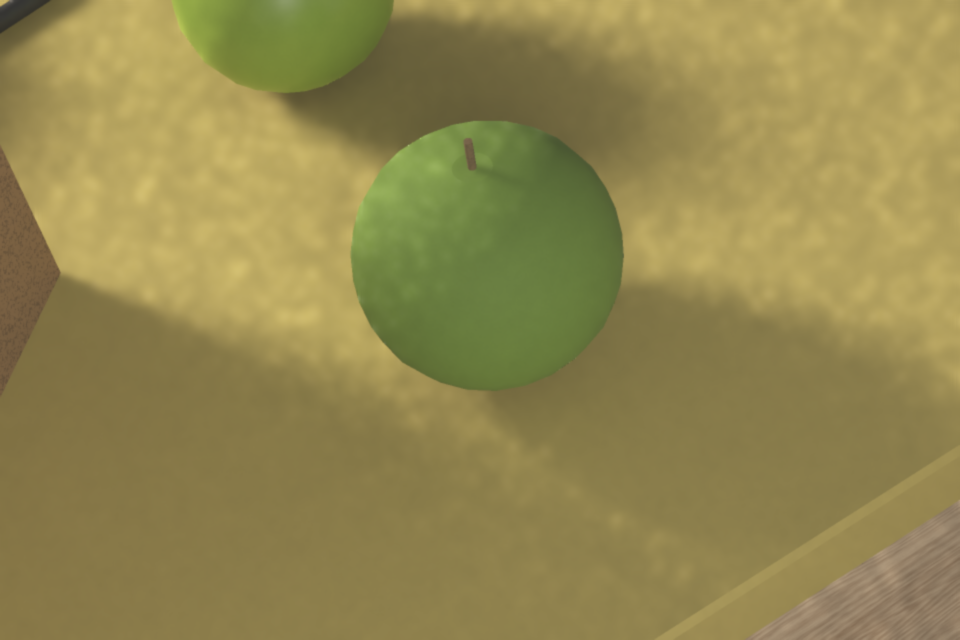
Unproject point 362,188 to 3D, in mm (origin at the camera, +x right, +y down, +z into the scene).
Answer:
(-40, -45, 563)

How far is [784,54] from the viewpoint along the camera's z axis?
58.0 centimetres

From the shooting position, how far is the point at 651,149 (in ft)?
1.832

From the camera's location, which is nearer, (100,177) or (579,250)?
(579,250)

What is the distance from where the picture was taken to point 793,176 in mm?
543

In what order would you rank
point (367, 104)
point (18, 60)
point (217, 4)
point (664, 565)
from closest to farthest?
1. point (664, 565)
2. point (217, 4)
3. point (367, 104)
4. point (18, 60)

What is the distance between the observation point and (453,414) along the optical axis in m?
0.498

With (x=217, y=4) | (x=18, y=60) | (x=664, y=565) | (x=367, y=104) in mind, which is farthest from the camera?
(x=18, y=60)

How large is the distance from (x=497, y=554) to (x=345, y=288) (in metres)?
0.114

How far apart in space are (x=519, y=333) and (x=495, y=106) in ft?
0.484

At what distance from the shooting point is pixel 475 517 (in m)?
0.474

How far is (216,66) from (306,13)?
0.143 feet

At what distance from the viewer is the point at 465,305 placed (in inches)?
17.77

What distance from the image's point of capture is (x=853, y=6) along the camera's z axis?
592mm

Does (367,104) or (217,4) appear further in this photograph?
(367,104)

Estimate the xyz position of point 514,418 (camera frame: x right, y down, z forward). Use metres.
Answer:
(0.010, 0.029, 0.494)

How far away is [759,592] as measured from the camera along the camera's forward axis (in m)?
0.456

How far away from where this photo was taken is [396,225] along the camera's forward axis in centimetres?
45.8

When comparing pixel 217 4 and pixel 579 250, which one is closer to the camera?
pixel 579 250

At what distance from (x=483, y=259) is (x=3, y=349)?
170 millimetres

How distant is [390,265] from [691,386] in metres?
0.101

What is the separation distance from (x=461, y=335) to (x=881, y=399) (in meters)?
0.126

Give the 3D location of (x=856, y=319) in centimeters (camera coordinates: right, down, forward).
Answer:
(11.4, 0.0, 50.3)
